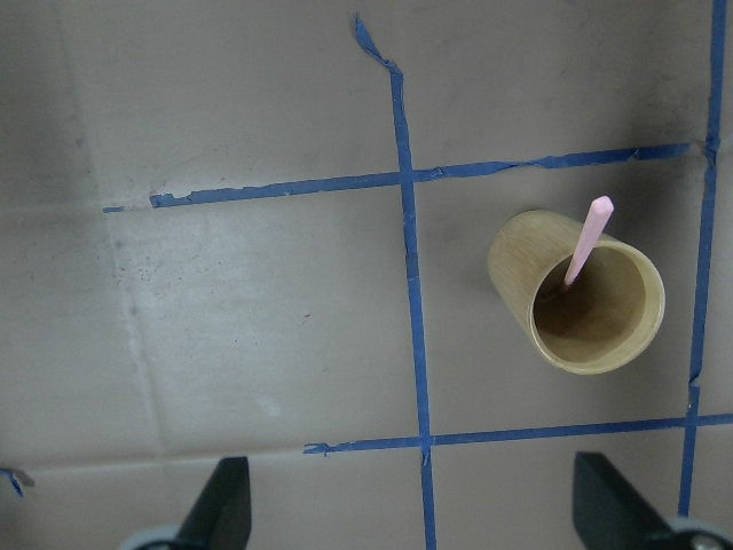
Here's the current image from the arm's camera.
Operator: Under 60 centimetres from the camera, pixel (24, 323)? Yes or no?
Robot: yes
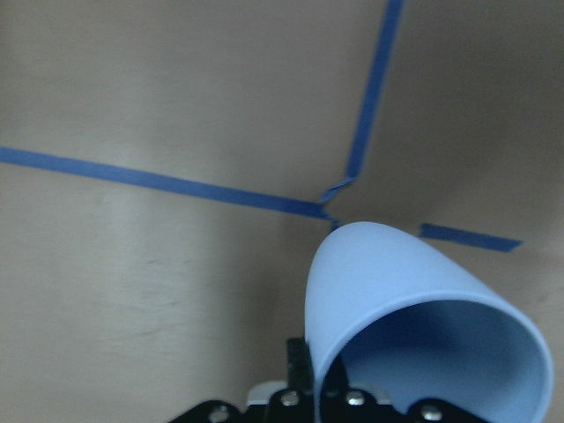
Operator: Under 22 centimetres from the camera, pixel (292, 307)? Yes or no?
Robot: no
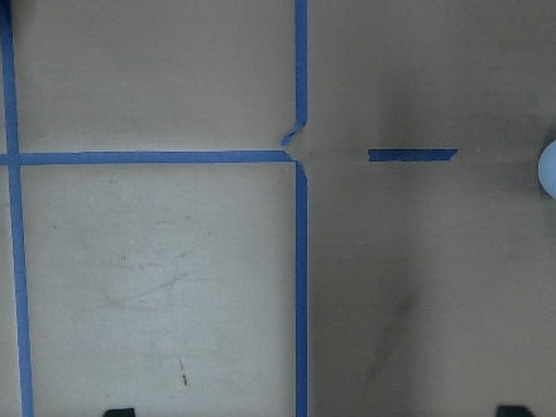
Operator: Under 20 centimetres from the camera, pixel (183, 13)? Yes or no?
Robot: no
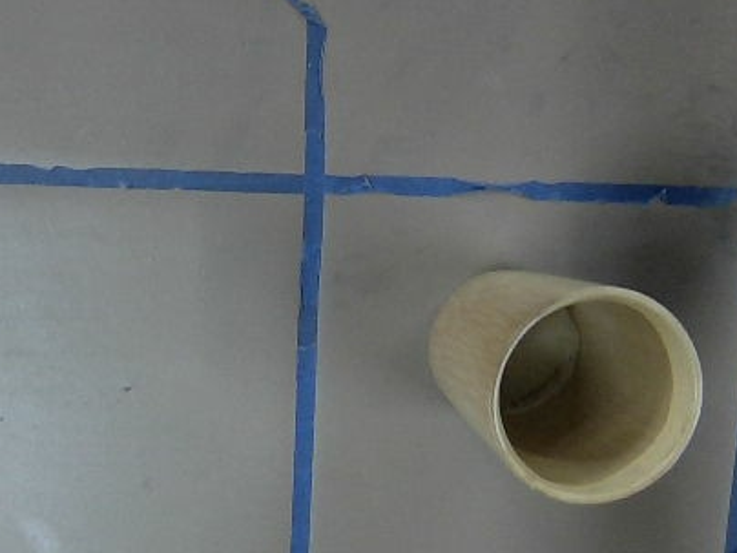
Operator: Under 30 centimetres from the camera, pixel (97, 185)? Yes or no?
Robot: no
